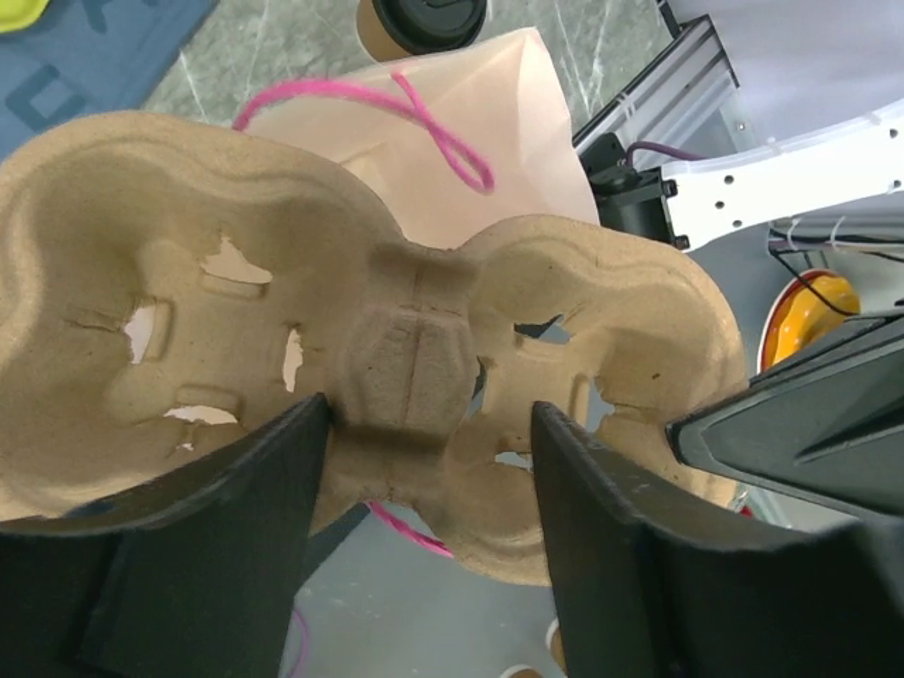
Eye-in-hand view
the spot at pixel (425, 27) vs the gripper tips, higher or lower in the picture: higher
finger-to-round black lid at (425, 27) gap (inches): 13
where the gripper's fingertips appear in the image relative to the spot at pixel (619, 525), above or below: above
